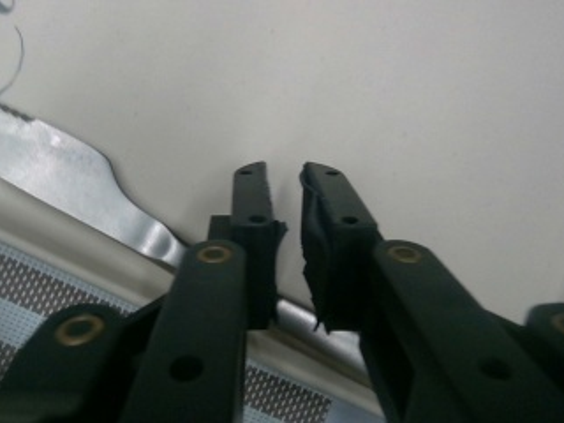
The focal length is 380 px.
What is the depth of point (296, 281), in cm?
11.9
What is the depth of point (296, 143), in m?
0.126
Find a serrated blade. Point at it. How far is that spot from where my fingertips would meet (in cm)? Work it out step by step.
Where the fingertips would meet: pixel (293, 218), depth ~ 11.2 cm
Serrated blade: pixel (16, 145), depth ~ 11.5 cm
Ahead = object depth - fingertip depth = 11.5 - 11.2 = 0.3 cm
Right of the fingertips ~ -8.3 cm
Down from the fingertips ~ -2.2 cm
Distance = sqrt(ahead**2 + right**2 + down**2) = sqrt(0.3**2 + (-8.3)**2 + (-2.2)**2) = 8.6 cm
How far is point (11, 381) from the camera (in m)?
0.051
